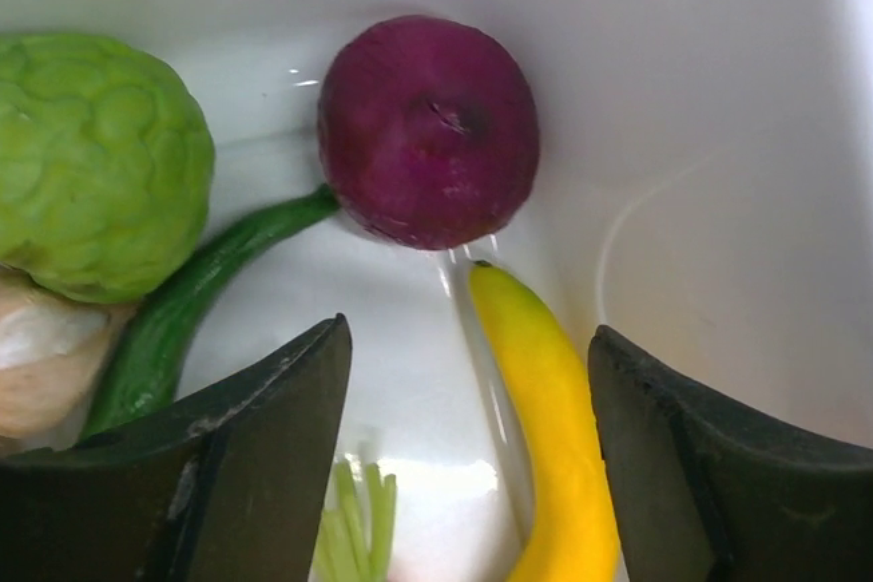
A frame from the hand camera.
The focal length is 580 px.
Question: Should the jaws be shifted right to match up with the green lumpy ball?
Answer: No.

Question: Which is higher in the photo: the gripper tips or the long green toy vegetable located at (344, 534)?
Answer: The gripper tips.

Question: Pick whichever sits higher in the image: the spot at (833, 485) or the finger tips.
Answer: The finger tips.

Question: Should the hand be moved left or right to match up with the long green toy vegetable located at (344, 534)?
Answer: left

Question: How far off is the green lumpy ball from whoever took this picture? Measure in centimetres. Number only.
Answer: 12.9

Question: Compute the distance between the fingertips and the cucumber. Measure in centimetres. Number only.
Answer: 10.6

